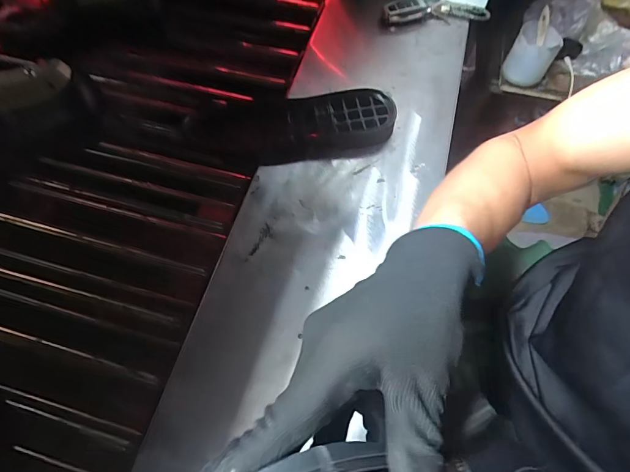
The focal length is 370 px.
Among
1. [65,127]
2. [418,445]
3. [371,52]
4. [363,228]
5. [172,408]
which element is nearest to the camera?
[418,445]

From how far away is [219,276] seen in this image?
401mm

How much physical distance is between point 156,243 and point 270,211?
28.9 centimetres

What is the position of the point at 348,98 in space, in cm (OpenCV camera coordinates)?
(4.4, -18.1, 48.0)

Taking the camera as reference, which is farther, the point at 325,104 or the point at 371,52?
the point at 371,52

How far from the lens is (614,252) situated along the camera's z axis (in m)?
0.260

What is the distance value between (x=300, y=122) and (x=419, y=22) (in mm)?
294

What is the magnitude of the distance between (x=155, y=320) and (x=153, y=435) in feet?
0.394

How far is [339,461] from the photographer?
0.538 ft

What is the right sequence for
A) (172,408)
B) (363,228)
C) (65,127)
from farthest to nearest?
(65,127)
(363,228)
(172,408)

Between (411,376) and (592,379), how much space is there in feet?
0.673

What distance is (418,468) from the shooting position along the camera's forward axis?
0.540ft

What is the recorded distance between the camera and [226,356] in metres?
0.375

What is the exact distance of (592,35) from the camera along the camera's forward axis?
83.2cm

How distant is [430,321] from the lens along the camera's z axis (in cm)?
19.1

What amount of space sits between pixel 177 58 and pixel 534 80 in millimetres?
755

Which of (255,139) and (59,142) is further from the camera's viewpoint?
(59,142)

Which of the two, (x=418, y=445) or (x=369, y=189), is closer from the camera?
(x=418, y=445)

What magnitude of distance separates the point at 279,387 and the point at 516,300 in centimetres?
28.6

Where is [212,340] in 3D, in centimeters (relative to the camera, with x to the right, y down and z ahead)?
(-10.6, 10.8, 37.9)

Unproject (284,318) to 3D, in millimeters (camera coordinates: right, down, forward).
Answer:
(-32, 88, 389)

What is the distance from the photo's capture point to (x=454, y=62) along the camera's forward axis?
0.554 m

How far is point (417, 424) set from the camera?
0.563ft
